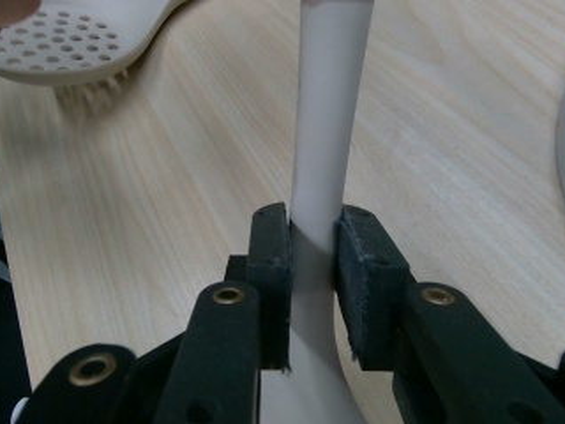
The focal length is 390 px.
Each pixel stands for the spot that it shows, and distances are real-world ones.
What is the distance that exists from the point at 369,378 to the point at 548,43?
0.537 ft

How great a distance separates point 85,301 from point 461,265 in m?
0.16

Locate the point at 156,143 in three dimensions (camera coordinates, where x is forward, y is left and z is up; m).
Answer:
(0.203, 0.067, 0.036)

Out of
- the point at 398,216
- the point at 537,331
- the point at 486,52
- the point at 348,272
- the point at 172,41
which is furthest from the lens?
the point at 172,41

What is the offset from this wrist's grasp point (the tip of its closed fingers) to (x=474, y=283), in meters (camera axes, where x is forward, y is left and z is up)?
(0.026, -0.062, -0.019)

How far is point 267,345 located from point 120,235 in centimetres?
13.2

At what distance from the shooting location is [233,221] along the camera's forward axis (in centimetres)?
17.2

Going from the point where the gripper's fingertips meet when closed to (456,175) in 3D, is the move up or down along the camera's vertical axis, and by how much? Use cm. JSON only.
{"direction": "up", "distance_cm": 2.1}

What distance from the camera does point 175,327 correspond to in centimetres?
15.9

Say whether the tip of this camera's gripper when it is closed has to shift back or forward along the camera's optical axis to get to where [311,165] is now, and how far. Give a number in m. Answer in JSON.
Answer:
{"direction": "back", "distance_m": 0.026}

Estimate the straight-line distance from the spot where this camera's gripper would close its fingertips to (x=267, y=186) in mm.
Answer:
66

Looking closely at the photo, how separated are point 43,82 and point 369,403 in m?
0.22

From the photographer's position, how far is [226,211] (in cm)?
17.5

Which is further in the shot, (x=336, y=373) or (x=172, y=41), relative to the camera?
(x=172, y=41)

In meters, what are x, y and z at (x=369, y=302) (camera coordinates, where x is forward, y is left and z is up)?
(0.074, -0.017, -0.017)

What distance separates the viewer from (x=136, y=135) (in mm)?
209

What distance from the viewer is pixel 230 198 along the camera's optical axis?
0.582 ft

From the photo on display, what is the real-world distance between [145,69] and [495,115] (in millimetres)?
189

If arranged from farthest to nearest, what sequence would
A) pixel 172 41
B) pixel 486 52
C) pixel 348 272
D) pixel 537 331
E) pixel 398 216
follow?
pixel 172 41, pixel 486 52, pixel 398 216, pixel 537 331, pixel 348 272

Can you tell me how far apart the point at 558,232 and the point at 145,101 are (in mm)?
206

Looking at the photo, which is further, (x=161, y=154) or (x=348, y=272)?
(x=161, y=154)

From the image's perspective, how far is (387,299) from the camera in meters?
0.07

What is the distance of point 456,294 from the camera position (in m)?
0.07

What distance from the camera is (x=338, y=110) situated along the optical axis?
79 millimetres

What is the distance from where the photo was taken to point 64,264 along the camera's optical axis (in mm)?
187

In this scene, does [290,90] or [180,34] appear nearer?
[290,90]

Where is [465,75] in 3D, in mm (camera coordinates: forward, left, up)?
(174, -83, 62)
